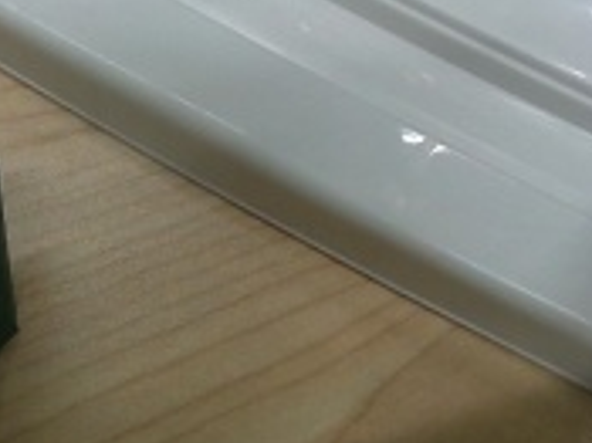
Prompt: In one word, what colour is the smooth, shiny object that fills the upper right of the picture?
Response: White

Prompt: How far from the camera would you say the point at (397, 11) is?
Response: Roughly 10.2 cm

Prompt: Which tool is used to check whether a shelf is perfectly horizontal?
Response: A spirit level

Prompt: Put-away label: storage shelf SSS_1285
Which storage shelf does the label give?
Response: SSS_1285

Prompt: Can you tell how far the surface at (370, 322) is from the camera?
Response: Roughly 10.8 cm

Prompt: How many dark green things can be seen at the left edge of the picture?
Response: Just one

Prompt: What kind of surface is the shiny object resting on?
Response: It is resting on a light wooden surface with visible grain.

